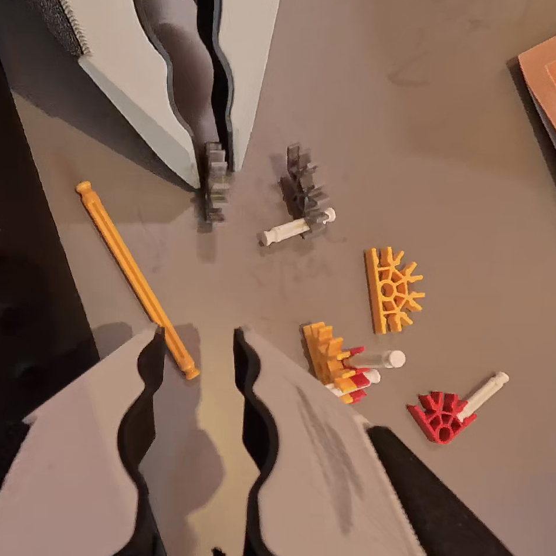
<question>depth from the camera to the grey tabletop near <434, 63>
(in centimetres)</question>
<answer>Approximately 26.1 centimetres.</answer>
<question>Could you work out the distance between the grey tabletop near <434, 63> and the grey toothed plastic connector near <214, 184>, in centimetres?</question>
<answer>Approximately 12.9 centimetres.</answer>
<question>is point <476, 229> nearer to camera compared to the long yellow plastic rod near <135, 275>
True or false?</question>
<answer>False.</answer>
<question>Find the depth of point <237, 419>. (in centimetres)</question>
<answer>Approximately 19.1 centimetres.</answer>
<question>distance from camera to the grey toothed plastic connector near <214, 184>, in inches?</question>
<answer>Approximately 7.7 inches.</answer>
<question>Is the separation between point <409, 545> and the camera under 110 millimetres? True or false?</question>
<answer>True.</answer>
